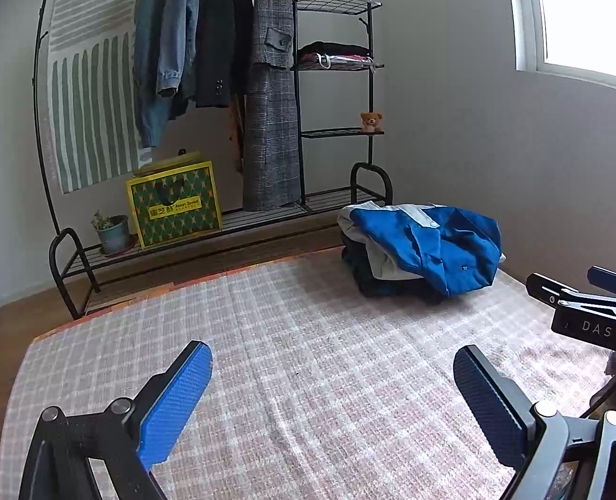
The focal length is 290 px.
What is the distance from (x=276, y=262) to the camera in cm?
68.2

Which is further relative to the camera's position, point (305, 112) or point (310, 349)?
point (305, 112)

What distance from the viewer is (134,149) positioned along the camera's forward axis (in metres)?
0.860

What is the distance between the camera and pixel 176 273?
3.982 feet

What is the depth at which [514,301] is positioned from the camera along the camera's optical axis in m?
0.484

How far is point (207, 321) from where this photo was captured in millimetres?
504

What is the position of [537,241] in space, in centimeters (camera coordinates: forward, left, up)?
(87.4, -88.6, 4.6)

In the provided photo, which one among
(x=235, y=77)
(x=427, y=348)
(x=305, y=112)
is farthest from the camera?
(x=305, y=112)

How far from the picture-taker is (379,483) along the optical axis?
0.234 metres

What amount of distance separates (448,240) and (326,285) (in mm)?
269

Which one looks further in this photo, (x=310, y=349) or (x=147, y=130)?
(x=147, y=130)

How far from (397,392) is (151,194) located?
958mm

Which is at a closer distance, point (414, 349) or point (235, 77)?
point (414, 349)

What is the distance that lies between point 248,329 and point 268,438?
21.5 centimetres

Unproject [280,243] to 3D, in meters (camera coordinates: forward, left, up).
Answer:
(1.403, 0.132, 0.031)

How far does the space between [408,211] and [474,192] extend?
0.734 meters

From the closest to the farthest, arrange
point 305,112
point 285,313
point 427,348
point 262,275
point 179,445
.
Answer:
point 179,445, point 427,348, point 285,313, point 262,275, point 305,112

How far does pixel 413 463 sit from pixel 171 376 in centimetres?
31.1

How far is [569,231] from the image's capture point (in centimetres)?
72.9

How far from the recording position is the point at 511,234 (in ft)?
3.260

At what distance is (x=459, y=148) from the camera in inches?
45.57

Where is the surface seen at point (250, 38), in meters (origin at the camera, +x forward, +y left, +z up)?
(0.700, 0.185, 0.637)

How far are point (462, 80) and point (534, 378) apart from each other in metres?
1.242
